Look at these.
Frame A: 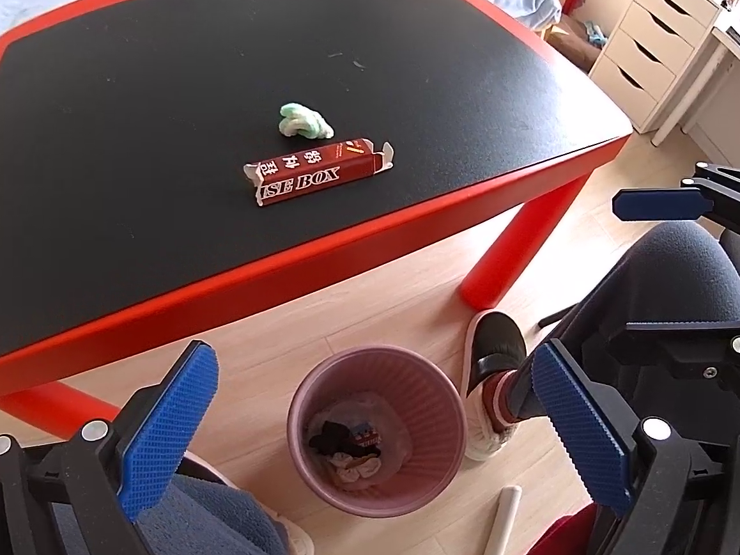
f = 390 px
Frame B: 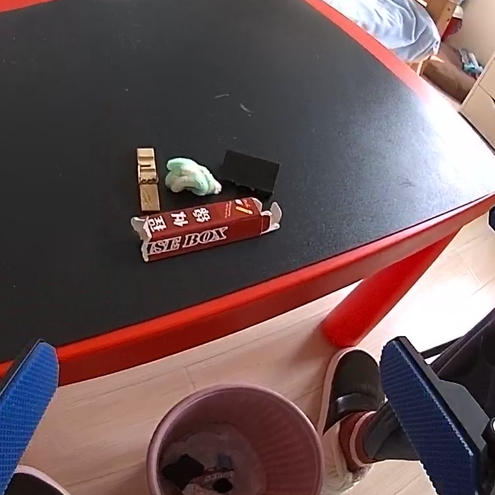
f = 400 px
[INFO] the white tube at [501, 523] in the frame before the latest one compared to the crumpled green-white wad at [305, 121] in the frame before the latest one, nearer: The crumpled green-white wad.
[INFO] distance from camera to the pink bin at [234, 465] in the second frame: 560 millimeters.
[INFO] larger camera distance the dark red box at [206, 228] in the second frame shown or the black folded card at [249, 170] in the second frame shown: The black folded card.
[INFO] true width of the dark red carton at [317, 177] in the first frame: 26 millimeters.
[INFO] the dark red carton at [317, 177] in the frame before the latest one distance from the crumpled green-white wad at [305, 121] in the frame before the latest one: 45 millimeters.
